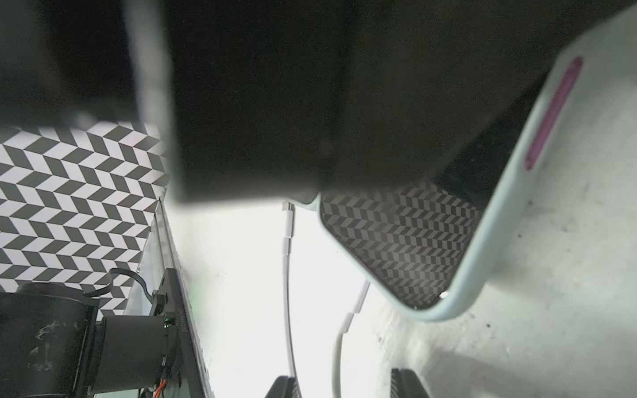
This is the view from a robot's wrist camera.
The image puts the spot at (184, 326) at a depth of 0.260 m.
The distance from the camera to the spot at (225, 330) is 0.215 m.
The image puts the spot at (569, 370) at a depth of 0.079 m.
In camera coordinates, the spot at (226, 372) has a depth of 0.201 m.
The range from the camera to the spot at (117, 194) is 0.467 m.
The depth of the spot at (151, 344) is 0.258 m.
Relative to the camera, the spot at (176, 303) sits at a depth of 0.282 m.
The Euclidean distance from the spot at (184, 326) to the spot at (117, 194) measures 0.312 m.
